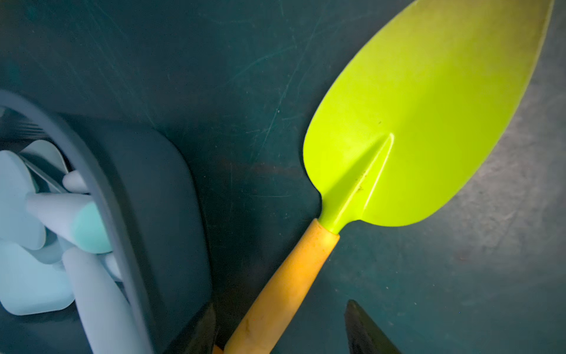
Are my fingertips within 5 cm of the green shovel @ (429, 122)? no
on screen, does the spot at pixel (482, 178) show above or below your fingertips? above
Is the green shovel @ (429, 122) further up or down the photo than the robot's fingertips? up
